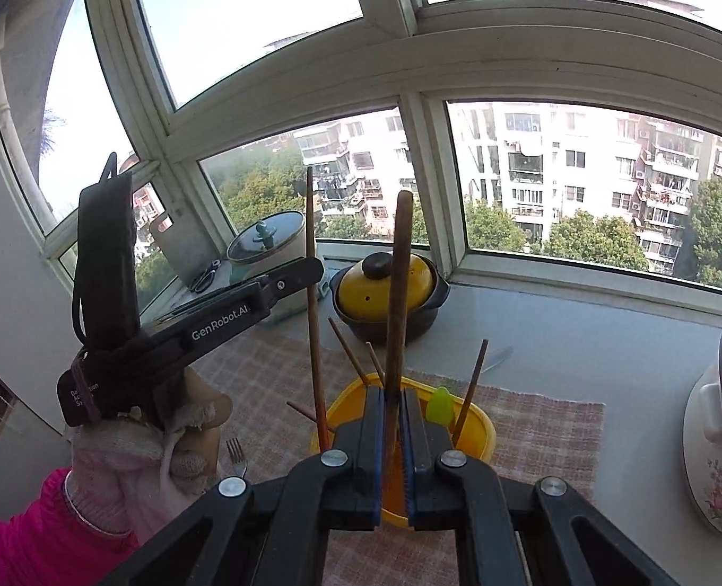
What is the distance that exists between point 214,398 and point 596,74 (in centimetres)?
46.8

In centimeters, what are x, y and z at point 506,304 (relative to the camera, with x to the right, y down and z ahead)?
(23.6, 1.7, 49.6)

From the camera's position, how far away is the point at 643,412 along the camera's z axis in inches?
10.93

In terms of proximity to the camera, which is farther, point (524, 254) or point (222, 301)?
point (524, 254)

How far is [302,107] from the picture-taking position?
47.2cm

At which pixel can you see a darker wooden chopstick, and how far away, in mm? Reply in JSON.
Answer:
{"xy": [399, 285], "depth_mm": 133}

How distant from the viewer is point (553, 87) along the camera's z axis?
0.285 meters

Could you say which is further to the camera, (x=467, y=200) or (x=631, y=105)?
(x=467, y=200)

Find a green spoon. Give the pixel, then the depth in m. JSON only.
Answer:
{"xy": [440, 402], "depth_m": 0.258}

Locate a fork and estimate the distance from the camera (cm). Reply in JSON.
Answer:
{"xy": [235, 455], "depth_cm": 42.2}

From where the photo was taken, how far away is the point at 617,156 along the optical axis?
12.82 inches

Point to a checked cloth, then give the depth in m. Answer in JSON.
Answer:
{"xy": [542, 428], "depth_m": 0.325}

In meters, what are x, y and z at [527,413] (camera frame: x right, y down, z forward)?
(0.205, 0.148, 0.347)

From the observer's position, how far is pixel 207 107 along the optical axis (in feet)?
1.854

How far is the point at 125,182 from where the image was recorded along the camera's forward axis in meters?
0.116

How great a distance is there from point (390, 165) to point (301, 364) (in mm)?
375

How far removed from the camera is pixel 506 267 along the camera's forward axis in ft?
1.757

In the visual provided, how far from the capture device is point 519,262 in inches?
20.89

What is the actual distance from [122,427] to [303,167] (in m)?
0.616

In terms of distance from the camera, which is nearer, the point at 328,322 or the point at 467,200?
the point at 467,200

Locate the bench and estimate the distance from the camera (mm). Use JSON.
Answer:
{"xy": [568, 333], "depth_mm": 413}

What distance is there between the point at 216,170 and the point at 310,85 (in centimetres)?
47.4
